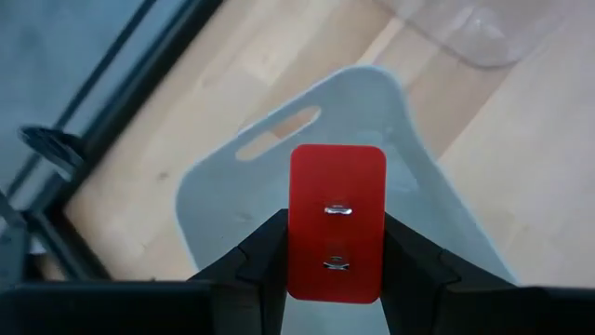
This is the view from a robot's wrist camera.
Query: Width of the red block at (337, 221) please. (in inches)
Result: I'd put it at 1.1 inches.
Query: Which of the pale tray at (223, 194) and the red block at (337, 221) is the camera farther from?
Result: It's the pale tray.
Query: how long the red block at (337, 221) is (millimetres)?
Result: Estimated 45 millimetres.
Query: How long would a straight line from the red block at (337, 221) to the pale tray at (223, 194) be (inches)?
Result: roughly 6.8 inches
